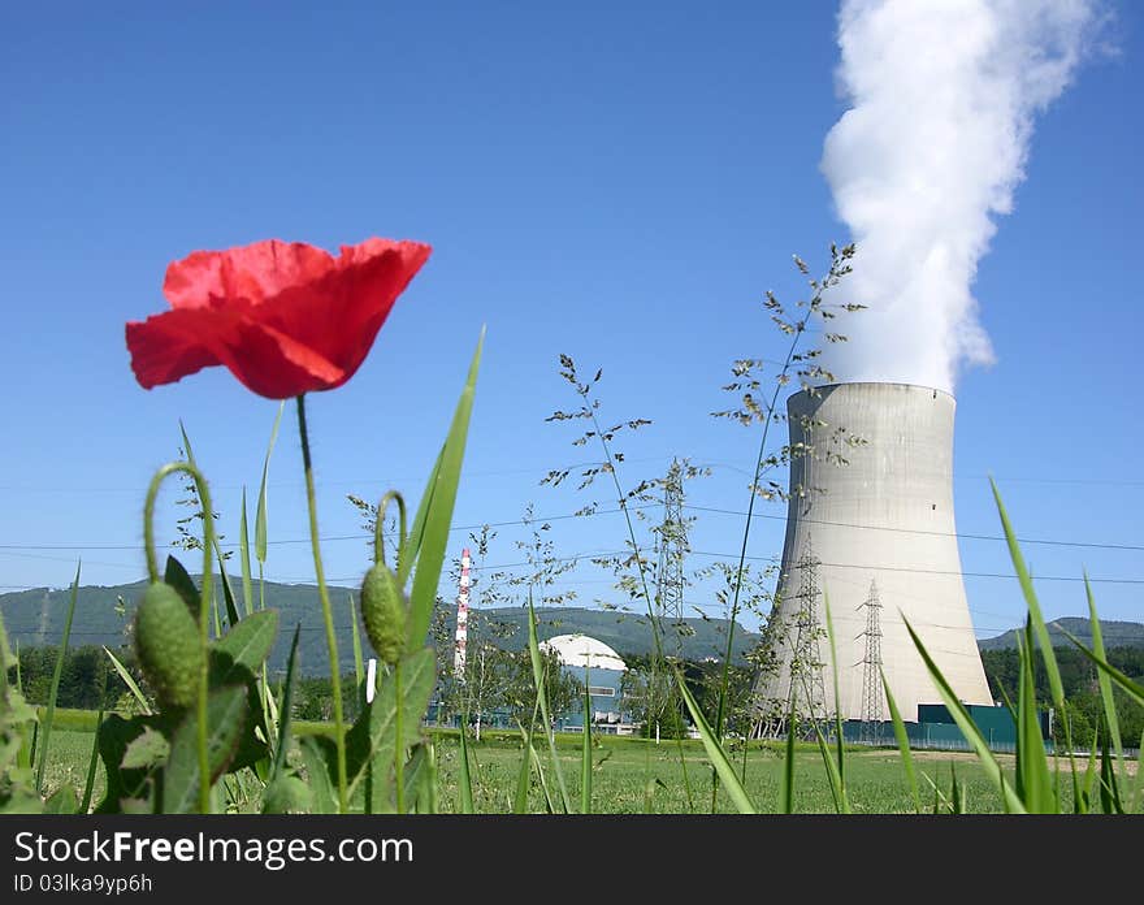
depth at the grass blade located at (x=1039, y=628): 73 cm
